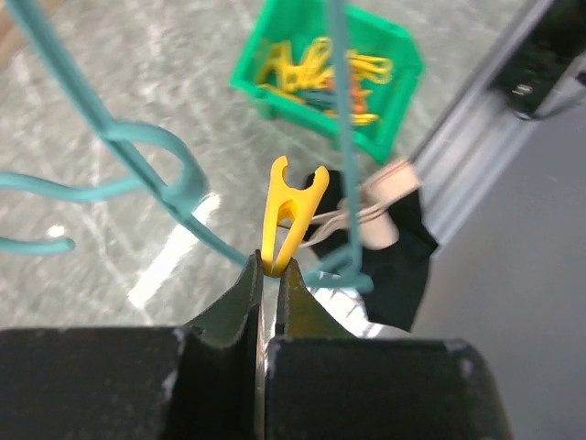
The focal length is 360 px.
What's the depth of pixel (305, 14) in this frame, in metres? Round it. Looks like 0.37 metres.
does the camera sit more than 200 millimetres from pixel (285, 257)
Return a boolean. False
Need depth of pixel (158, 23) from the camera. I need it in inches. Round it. That's 16 inches.
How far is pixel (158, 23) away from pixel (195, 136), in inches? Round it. They're about 5 inches apart.
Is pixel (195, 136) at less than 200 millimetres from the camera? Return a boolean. False
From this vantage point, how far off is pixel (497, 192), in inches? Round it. Close to 17 inches.
